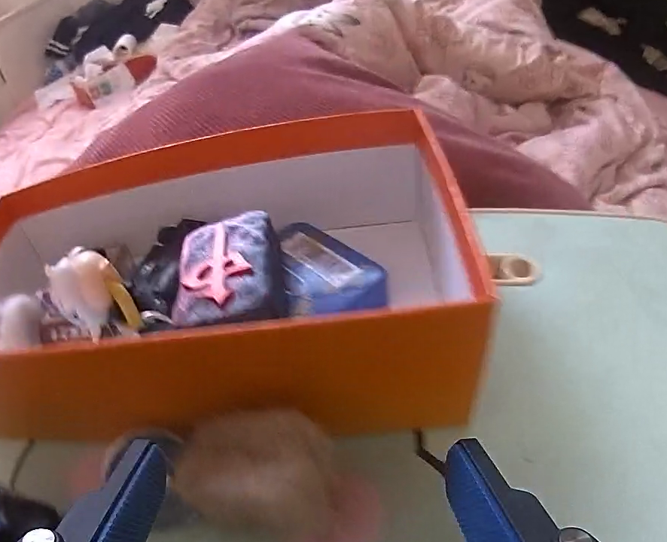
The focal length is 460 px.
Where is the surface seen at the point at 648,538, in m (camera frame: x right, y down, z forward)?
(0.117, 0.091, 0.116)

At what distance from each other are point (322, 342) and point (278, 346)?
0.53 inches

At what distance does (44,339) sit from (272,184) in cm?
14.6

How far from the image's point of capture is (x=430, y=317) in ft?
0.42

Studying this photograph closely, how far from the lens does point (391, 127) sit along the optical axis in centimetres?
22.6

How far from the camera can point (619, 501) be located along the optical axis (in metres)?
0.13

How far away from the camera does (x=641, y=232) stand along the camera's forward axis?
230mm

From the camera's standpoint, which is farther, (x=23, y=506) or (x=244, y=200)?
(x=244, y=200)

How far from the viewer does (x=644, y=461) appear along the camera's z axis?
13.9 centimetres

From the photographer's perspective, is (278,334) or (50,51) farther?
(50,51)

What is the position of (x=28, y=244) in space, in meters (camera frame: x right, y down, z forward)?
(-0.200, -0.023, 0.257)

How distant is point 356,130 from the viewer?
0.23 m

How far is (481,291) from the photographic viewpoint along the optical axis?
0.431 ft

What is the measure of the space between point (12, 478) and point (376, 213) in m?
0.24

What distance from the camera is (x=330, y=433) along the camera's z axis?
170mm

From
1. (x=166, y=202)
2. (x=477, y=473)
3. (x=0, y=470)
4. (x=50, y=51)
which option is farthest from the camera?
(x=50, y=51)

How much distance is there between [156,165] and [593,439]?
0.820 feet

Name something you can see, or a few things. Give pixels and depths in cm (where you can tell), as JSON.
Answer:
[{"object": "brown fuzzy ball", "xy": [263, 467], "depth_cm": 13.1}, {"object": "blue tin", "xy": [333, 272]}, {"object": "red emblem", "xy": [229, 264]}, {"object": "small metal cup", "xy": [178, 509]}]
